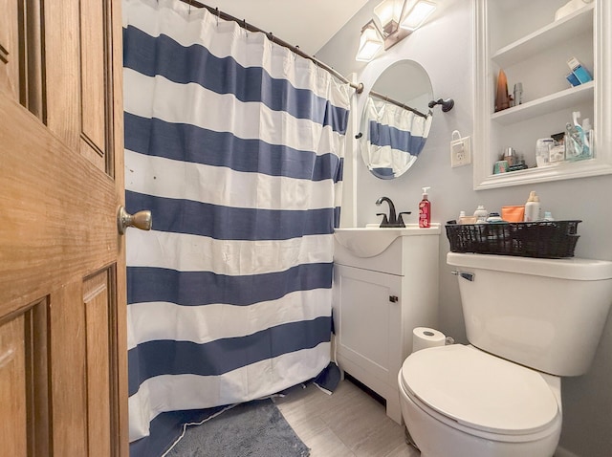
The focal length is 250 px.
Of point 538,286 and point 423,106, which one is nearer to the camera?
point 538,286

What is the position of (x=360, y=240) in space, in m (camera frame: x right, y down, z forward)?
(0.28, 0.06, 1.30)

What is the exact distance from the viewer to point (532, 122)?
1.04m

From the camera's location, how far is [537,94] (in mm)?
1019

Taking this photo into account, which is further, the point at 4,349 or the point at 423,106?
the point at 423,106

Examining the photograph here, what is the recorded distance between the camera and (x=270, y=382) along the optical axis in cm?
131

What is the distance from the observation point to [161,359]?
42.9 inches

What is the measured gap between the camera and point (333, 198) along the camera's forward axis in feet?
5.08

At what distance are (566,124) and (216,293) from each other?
5.24ft

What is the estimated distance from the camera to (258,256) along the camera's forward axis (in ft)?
4.22

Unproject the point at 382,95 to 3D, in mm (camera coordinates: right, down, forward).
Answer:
(493, -854, 1584)

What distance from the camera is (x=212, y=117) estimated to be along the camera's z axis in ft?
3.80

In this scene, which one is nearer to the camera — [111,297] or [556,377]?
[111,297]

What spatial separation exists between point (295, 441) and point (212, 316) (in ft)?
2.12

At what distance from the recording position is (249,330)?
1.26m

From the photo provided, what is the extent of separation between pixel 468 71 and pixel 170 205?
1507 millimetres

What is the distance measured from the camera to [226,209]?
119 centimetres

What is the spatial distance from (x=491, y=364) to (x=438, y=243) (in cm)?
59

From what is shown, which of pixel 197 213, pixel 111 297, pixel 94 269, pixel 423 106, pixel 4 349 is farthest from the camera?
pixel 423 106

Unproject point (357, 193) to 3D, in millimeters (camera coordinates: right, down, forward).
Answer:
(366, -250, 1770)

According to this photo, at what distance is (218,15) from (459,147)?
1325mm

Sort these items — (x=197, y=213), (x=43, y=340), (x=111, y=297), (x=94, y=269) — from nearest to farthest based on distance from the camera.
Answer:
(x=43, y=340) → (x=94, y=269) → (x=111, y=297) → (x=197, y=213)

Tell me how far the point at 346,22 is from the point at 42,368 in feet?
7.54
